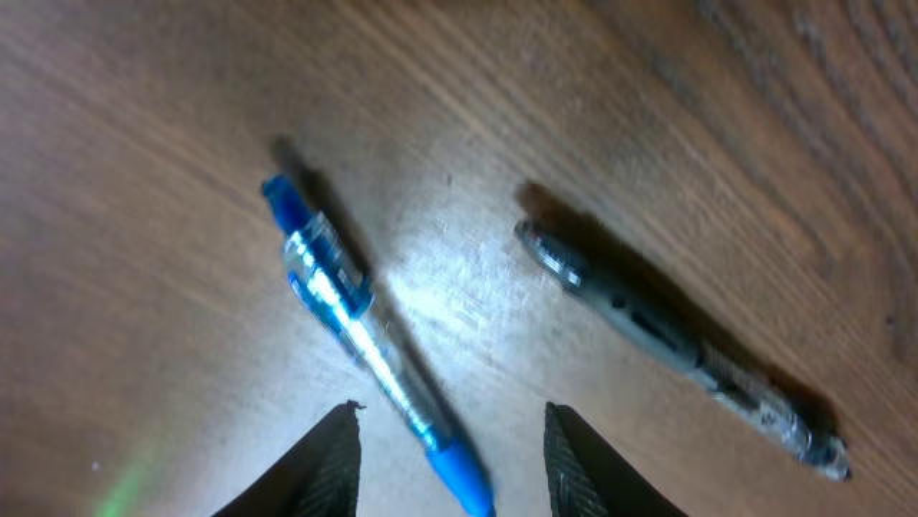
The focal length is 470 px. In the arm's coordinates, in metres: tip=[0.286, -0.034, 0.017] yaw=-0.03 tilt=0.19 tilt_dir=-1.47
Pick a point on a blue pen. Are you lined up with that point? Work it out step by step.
Blue pen: pixel (330, 285)
Spot straight below the gripper: (451, 326)
Gap right in the picture ≈ -0.026 m
Gap up in the picture ≈ 0.021 m
Picture right, in the arm's axes = (cos(yaw), sin(yaw)) = (cos(-0.03), sin(-0.03)) = (1.000, -0.030)
Picture up, in the arm's axes = (-sin(yaw), cos(yaw)) = (0.030, 1.000)
Move = gap right * picture right + gap up * picture up = -0.026 * (1.000, -0.030) + 0.021 * (0.030, 1.000) = (-0.025, 0.022) m
Goal = tip + move = (0.286, -0.034) + (-0.025, 0.022) = (0.261, -0.012) m
Length of the move = sqrt((-0.025)^2 + 0.022^2) = 0.033 m
Lined up (within 0.02 m)? 0.033 >= 0.02, so no
